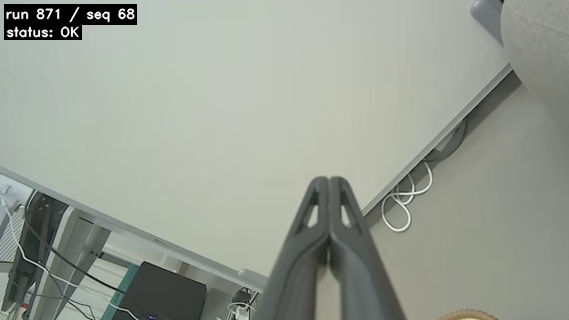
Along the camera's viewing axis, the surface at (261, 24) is 65.1 cm out.
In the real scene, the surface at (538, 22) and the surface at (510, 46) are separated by 7.8 cm, point to point.
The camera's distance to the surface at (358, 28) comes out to 63.8 cm.
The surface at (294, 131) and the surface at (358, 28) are 27.1 cm apart.
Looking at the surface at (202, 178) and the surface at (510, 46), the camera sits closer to the surface at (510, 46).
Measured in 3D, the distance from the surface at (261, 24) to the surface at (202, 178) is 41.2 cm.
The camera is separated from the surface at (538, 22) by 28.3 cm.
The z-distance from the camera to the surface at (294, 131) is 76.9 cm.
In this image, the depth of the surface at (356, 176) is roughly 82.1 cm.
